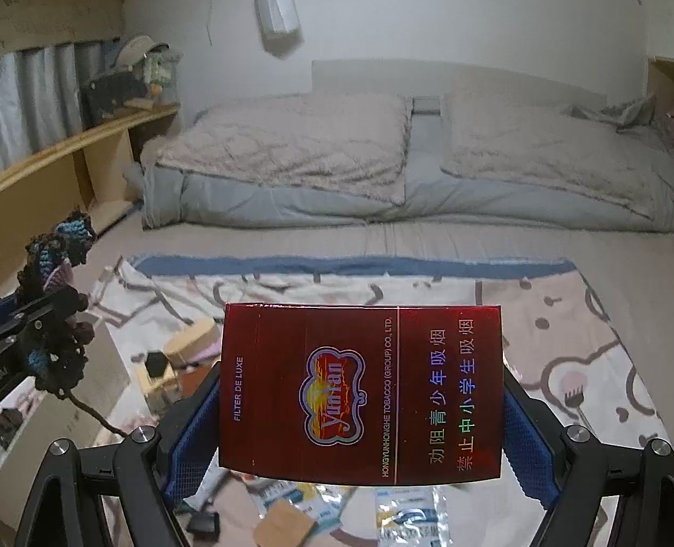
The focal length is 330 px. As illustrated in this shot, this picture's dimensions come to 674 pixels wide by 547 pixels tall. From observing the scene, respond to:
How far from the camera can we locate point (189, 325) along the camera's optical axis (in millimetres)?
488

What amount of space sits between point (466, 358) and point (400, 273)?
0.455 meters

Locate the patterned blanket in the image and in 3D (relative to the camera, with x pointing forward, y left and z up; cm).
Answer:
[546, 336], at (41.4, -30.8, -9.4)

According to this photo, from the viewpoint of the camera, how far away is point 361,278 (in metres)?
0.538

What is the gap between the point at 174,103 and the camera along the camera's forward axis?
1079 millimetres

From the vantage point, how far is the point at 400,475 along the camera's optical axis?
82 millimetres

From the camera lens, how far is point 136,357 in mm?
441

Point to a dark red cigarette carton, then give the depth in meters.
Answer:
(361,392), 0.091 meters

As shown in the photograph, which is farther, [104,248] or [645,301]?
[104,248]

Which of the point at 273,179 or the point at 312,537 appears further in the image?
the point at 273,179

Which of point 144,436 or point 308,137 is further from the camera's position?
point 308,137

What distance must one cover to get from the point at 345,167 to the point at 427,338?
2.477 ft

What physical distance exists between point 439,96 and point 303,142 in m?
0.525

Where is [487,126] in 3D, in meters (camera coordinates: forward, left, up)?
(0.782, -0.408, 0.408)

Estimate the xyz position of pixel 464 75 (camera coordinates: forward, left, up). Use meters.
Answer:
(0.940, -0.429, 0.690)

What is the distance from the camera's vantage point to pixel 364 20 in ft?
2.906

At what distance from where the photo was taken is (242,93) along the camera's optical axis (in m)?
1.078

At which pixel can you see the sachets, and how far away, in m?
(412, 524), 0.230 m

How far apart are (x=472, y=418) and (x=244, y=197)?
2.643ft

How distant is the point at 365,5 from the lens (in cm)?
85.4
